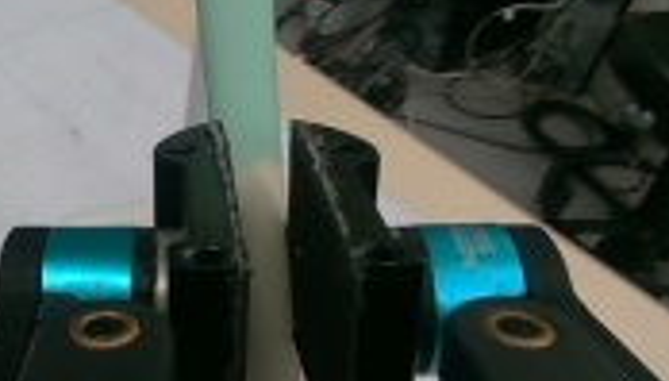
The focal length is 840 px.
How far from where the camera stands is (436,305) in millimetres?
83

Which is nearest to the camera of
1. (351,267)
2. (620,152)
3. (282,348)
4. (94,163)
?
(351,267)

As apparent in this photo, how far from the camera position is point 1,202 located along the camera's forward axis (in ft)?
1.539

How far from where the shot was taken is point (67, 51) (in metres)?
0.597

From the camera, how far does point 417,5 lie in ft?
6.253

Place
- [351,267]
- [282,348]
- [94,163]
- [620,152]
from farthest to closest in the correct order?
1. [620,152]
2. [94,163]
3. [282,348]
4. [351,267]

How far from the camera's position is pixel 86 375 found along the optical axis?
59mm

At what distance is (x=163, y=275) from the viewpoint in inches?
3.22

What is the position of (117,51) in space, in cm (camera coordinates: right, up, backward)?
(-16.3, 10.4, -60.9)

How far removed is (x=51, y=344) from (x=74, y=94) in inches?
20.79

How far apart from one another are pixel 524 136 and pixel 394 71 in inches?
12.02

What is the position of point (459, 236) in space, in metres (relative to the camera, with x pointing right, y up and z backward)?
(0.012, -0.005, -0.089)

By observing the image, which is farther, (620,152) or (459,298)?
(620,152)

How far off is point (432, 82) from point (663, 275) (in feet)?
2.144

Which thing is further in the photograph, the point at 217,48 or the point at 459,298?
the point at 217,48

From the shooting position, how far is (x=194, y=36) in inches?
25.47

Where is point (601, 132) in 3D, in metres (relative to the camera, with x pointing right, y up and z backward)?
(0.540, 0.122, -1.871)

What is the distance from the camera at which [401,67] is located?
1967 mm

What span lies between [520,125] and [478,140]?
0.403 ft

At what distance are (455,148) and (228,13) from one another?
1.706m

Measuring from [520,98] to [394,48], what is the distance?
0.987ft

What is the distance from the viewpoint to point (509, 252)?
8.8cm

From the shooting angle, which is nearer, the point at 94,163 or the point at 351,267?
the point at 351,267
